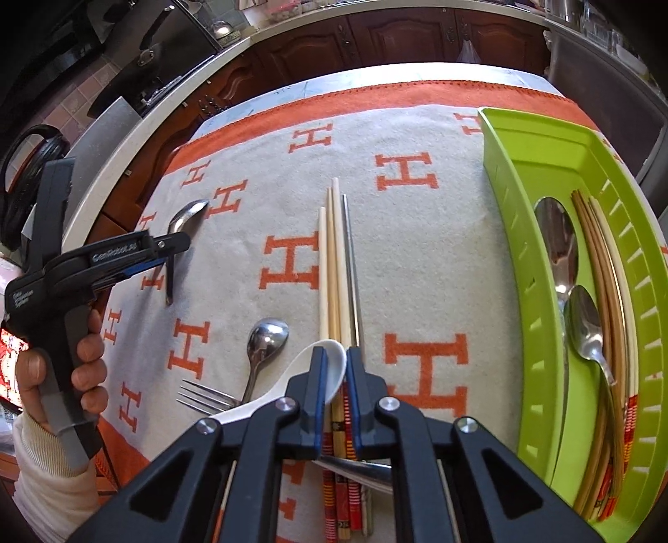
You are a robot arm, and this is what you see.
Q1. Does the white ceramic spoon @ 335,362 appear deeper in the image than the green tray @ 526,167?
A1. No

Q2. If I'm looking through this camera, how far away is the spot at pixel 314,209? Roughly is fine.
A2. 8 in

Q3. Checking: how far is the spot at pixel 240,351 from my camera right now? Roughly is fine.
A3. 6 in

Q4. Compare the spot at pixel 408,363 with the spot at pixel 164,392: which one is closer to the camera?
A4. The spot at pixel 408,363

